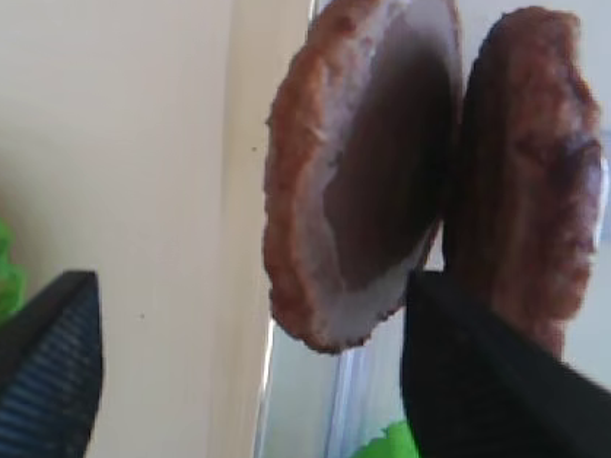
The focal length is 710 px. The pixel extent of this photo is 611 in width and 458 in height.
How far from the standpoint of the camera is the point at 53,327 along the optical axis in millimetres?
95

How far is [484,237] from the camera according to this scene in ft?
0.500

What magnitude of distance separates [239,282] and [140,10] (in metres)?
0.094

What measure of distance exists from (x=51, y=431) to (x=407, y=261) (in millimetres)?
123

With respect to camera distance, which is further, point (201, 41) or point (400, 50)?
point (201, 41)

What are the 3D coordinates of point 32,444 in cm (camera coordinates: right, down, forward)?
(-3.4, 2.7, 8.9)

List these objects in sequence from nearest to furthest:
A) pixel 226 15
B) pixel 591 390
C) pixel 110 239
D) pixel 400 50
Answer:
pixel 591 390 < pixel 400 50 < pixel 226 15 < pixel 110 239

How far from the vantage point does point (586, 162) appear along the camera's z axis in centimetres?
13.0

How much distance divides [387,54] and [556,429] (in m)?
0.100

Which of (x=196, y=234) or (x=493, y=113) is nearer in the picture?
(x=493, y=113)

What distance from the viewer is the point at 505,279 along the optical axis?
13.9cm

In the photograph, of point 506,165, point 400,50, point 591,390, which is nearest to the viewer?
point 591,390

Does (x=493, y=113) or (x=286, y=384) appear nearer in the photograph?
(x=493, y=113)

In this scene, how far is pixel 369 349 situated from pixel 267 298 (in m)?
0.038

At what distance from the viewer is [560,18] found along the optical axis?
153 millimetres

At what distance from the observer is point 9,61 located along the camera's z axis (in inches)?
8.77

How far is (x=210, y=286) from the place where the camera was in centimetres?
23.8

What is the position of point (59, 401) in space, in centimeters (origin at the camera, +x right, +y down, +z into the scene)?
(-3.4, 2.4, 9.8)

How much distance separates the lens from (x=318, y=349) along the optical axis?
16.8 cm

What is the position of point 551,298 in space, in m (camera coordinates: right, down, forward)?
(0.045, 0.012, 0.135)

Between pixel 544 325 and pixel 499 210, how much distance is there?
2.3 cm

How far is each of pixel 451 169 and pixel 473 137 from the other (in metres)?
0.026

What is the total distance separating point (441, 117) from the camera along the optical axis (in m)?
0.196
